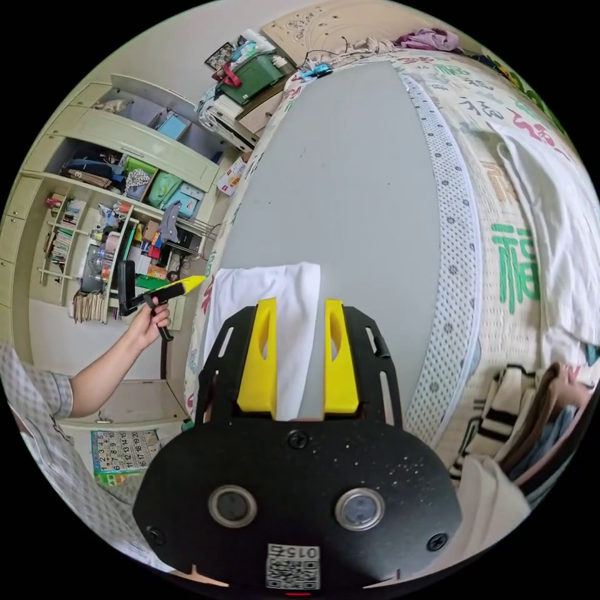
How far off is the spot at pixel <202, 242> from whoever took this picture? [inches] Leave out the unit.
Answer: 61.2
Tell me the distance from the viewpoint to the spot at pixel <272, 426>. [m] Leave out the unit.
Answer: 0.047
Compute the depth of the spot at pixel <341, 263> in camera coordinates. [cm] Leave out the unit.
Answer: 20.4
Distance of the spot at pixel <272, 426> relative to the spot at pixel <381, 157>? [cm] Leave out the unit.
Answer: 32.1
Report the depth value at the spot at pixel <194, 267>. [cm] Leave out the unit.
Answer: 164.2
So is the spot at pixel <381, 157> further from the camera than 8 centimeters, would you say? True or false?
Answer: true
